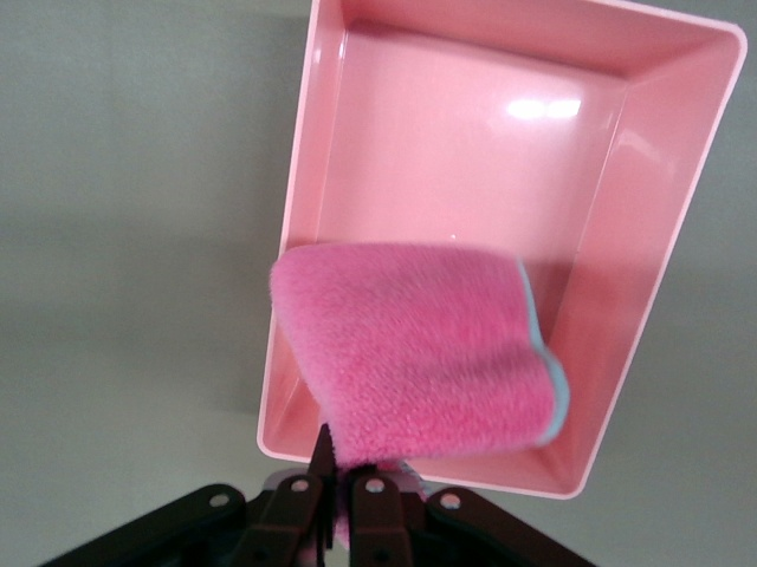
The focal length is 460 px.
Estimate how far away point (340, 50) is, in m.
0.33
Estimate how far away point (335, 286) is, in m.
0.16
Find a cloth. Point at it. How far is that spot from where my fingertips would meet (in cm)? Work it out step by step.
Where the fingertips would meet: pixel (351, 451), depth ≈ 16.4 cm
Cloth: pixel (426, 354), depth ≈ 14.5 cm
Ahead = object depth - fingertip depth = 14.5 - 16.4 = -1.9 cm
Right of the fingertips ≈ 2.5 cm
Down from the fingertips ≈ -3.8 cm
Straight-line distance = sqrt(ahead^2 + right^2 + down^2) = sqrt((-1.9)^2 + 2.5^2 + (-3.8)^2) = 4.9 cm
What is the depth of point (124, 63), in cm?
33.8
